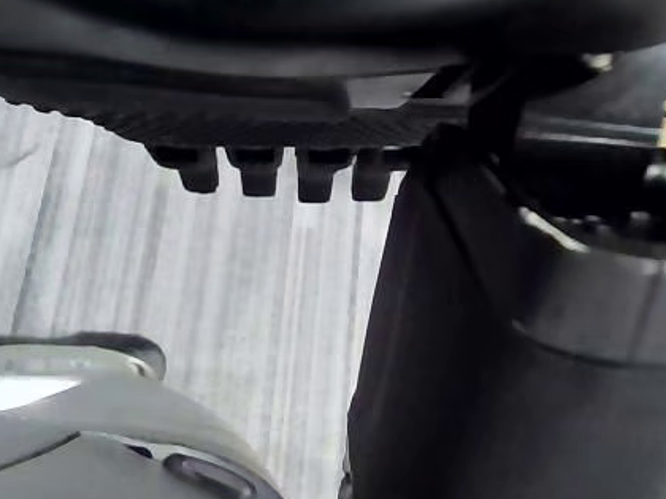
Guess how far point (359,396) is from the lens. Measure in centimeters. 8.0
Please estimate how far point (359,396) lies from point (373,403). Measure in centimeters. 0.8
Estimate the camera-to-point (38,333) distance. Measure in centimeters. 53.4
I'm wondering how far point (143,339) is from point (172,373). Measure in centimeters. 5.7
